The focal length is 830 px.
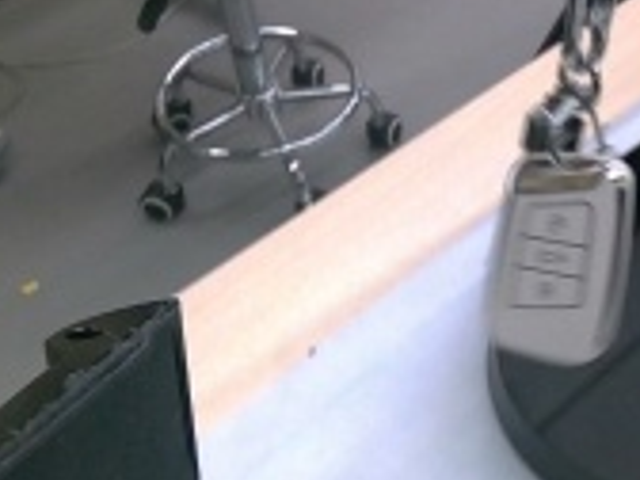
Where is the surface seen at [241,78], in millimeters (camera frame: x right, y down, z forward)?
(-109, -240, 1299)

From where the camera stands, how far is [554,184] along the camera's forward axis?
0.796ft

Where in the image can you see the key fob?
(558, 253)

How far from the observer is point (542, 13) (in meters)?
1.641

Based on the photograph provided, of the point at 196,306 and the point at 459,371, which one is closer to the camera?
the point at 459,371

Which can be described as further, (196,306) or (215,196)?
(215,196)

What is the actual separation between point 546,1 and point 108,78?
2.813ft

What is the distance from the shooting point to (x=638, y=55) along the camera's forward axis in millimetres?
487

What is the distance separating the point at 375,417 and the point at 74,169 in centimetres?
121.2

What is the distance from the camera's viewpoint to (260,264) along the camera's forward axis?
16.39 inches

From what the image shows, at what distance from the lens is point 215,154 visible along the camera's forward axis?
48.42 inches

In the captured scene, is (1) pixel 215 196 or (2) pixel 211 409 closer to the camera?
(2) pixel 211 409

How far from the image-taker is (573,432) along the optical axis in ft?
0.993

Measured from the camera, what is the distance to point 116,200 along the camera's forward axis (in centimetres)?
138.6

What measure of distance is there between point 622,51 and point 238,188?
929 millimetres

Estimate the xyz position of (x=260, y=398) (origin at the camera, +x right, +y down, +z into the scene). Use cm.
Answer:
(-2.2, 6.4, 34.0)

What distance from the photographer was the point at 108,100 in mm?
1570

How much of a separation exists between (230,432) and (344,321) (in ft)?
0.257
